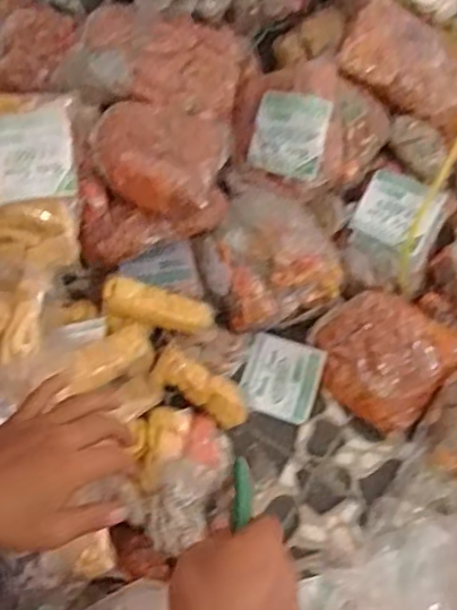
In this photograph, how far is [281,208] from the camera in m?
0.903

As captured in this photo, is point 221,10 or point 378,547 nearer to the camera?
point 378,547

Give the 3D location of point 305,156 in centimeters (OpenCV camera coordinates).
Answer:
(9.3, -18.1, 91.2)

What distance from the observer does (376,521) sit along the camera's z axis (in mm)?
875

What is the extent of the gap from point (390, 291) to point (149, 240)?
30.2cm

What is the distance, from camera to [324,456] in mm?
904

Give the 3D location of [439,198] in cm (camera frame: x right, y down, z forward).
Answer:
(26.7, -13.5, 96.7)

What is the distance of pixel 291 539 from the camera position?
0.860 meters

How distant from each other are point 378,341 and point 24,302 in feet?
1.385

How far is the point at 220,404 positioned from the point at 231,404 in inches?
0.58

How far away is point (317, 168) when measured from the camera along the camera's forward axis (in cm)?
91.7

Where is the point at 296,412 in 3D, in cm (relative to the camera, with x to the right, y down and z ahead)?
(8.4, 13.4, 91.0)

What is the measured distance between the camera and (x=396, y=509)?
0.881 m

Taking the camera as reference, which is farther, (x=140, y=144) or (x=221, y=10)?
(x=221, y=10)

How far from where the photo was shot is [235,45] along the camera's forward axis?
953 millimetres

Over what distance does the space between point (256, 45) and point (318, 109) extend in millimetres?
328

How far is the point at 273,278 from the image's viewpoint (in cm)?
91.0

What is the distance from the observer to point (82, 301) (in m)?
0.889

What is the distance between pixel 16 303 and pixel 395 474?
495mm

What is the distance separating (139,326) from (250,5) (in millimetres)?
448
